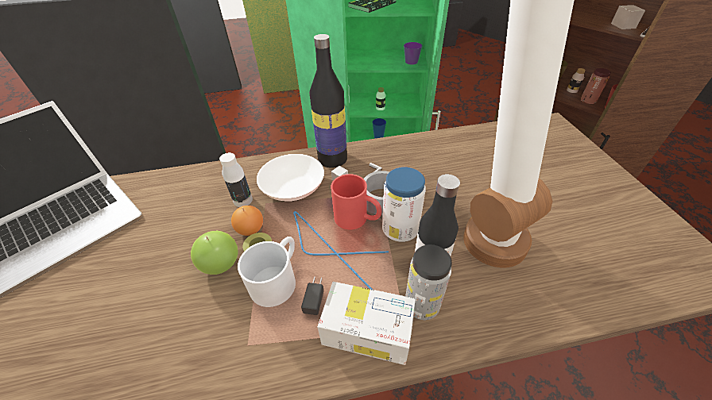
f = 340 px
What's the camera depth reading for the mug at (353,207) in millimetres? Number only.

671

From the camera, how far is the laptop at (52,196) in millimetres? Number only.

786

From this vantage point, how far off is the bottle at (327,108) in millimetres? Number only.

742

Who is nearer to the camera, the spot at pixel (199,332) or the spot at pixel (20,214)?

spot at pixel (199,332)

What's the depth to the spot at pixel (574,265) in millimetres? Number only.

643

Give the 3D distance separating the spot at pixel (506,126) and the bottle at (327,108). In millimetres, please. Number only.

380

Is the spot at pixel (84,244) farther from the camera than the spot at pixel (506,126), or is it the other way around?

spot at pixel (84,244)

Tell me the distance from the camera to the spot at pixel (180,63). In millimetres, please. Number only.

1499

